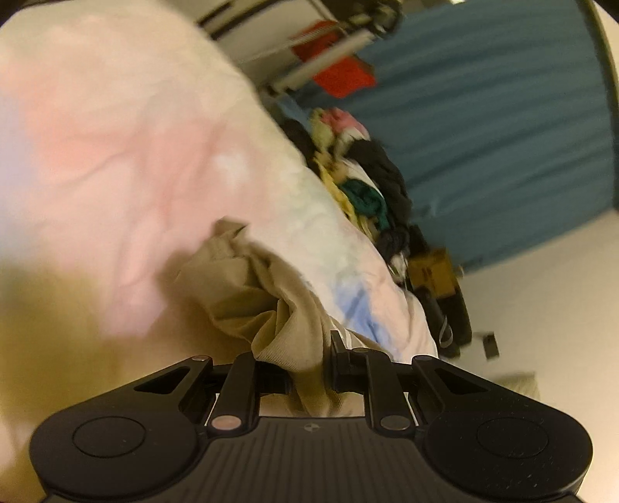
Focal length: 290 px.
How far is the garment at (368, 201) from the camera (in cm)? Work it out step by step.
Real size: about 12.4 cm
Opposite edges: (356, 213), (378, 193)
Apparent size = sqrt((378 - 356)^2 + (213 - 193)^2) = 30 px
Distance = focal length * real size / apparent size = 290 * 12.4 / 30 = 119.9 cm
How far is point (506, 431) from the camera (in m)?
0.049
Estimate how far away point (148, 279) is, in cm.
18.5
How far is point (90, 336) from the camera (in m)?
0.135
